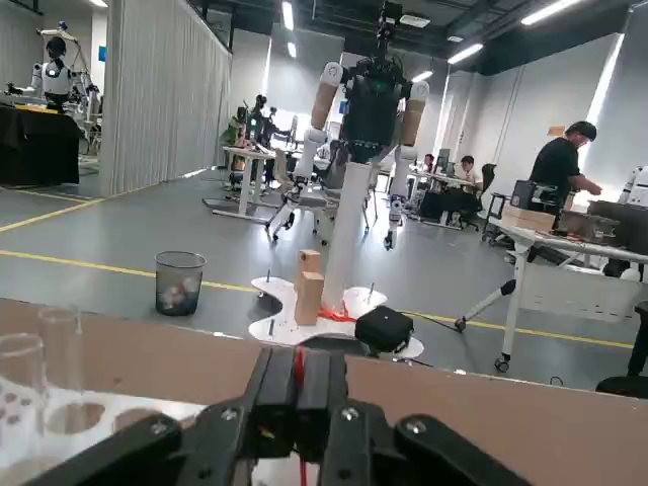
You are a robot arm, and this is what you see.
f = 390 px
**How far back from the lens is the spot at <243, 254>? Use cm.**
I'd estimate 317.7 centimeters.

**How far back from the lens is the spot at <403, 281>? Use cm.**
Roughly 325.2 centimeters from the viewpoint.

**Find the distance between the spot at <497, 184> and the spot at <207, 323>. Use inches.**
Estimated: 237.9 inches.

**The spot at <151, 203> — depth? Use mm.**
Roughly 4305 millimeters.

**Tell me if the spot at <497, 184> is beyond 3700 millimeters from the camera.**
yes

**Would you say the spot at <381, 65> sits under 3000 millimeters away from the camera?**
yes

